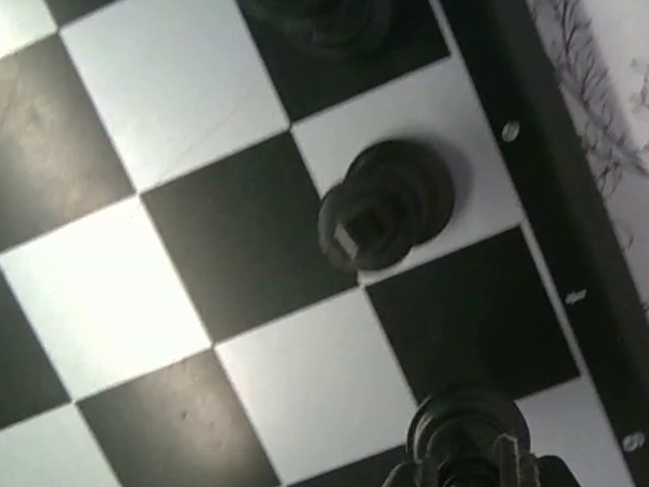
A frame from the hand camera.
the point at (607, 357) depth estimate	123 mm
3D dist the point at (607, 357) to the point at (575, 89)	52 mm
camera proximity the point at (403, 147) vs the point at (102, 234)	The point at (403, 147)
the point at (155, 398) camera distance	146 mm
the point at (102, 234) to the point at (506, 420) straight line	82 mm
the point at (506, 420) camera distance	114 mm
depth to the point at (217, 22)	129 mm
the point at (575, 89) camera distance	132 mm
